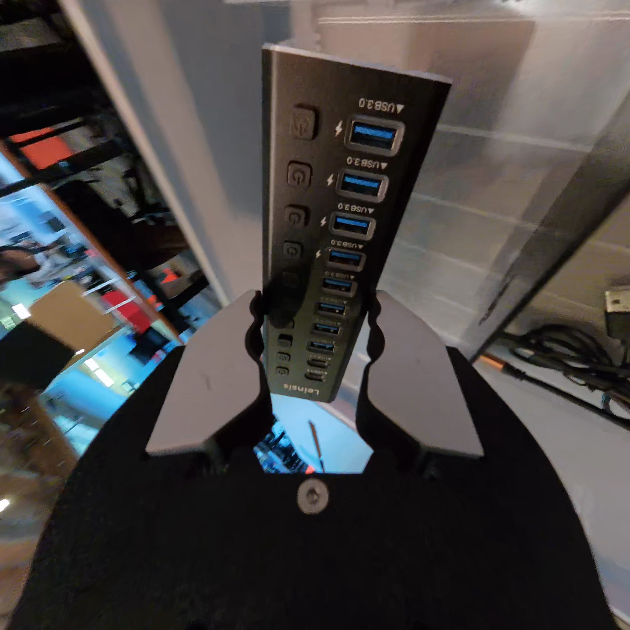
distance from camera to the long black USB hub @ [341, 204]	4 in.
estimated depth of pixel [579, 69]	4 in.
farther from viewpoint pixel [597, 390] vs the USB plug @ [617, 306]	Pixel [597, 390].
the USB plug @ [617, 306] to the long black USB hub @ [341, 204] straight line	6 in.
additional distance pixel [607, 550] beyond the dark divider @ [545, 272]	6 in.
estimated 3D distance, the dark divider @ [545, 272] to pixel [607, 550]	14 in.
